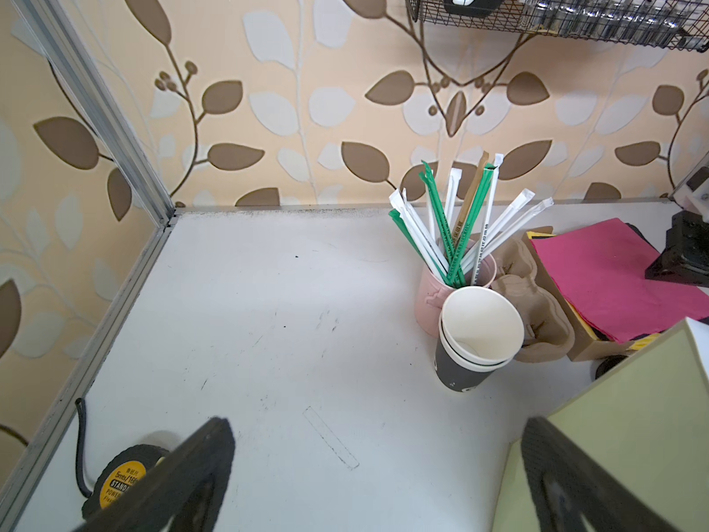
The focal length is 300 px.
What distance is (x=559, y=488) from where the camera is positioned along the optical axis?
7.2 centimetres

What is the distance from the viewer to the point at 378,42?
1.513 ft

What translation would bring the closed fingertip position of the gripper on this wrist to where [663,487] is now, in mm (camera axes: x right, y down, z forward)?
(138, 47, 33)

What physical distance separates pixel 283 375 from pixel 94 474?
0.22 metres

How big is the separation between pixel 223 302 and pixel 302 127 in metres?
0.32

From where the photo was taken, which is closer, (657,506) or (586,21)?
(657,506)

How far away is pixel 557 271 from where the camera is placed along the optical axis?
0.44 meters

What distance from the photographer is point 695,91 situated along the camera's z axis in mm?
499

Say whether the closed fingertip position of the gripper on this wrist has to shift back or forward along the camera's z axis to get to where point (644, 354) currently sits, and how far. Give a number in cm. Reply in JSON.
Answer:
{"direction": "forward", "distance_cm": 7.7}

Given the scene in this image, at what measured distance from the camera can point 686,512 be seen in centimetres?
11.2

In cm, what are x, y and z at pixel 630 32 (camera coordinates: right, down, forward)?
(31.5, -24.8, 31.0)

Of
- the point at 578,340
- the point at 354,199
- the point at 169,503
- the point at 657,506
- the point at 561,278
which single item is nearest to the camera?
the point at 169,503

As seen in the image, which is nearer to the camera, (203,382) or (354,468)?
(354,468)

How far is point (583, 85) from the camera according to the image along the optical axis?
19.52 inches

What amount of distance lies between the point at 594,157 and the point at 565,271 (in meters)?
0.33

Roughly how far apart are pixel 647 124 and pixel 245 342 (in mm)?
836

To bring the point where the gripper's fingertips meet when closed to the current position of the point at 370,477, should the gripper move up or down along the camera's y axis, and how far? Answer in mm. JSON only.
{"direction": "down", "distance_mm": 174}

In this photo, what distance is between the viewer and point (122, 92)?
0.52 meters

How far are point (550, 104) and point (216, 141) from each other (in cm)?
62.4

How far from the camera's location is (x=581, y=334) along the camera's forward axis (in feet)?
1.26

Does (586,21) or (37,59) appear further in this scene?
(37,59)

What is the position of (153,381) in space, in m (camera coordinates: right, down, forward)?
(-0.265, 0.143, 0.420)

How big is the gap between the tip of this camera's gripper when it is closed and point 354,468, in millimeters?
300

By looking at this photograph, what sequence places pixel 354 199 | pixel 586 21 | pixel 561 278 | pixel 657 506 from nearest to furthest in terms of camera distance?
pixel 657 506 → pixel 586 21 → pixel 561 278 → pixel 354 199

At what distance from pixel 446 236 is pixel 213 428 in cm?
34.5

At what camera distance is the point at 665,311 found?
395mm

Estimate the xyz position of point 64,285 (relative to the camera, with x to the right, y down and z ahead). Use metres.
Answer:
(-0.422, 0.026, 0.473)
